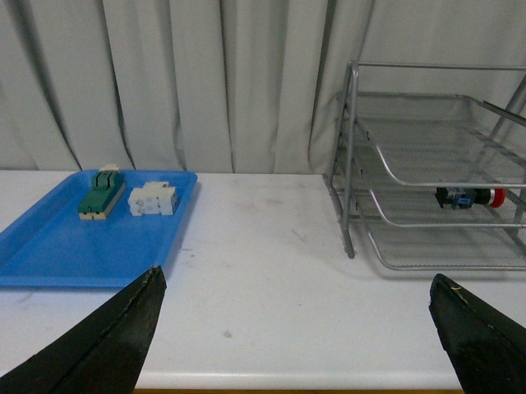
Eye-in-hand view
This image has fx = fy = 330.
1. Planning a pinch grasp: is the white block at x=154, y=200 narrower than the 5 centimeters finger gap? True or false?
false
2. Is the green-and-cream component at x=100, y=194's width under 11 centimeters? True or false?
true
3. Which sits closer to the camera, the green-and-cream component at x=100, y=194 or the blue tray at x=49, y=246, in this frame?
That's the blue tray.
